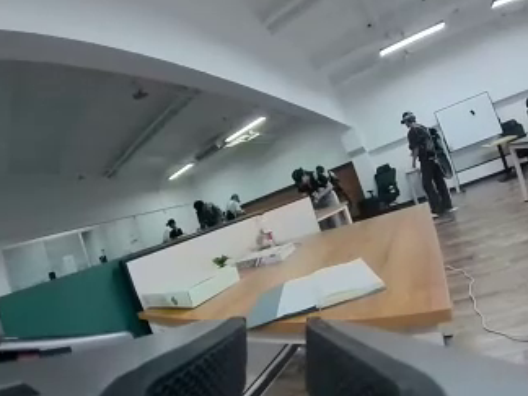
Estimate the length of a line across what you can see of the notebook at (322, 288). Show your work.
Real size: about 29.4 cm
Endpoints: (250, 313), (372, 272)
Size in the image = sqrt((372 - 250)^2 + (313 - 272)^2) = 129 px
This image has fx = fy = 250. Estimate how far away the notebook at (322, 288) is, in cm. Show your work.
Depth = focal length * real size / size in the image = 250 * 29.4 / 129 = 57.0 cm
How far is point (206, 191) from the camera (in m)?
6.64
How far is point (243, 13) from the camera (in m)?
2.65
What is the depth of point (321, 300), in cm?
47.3
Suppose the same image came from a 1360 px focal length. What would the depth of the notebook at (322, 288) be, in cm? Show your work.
Depth = focal length * real size / size in the image = 1360 * 29.4 / 129 = 310.0 cm
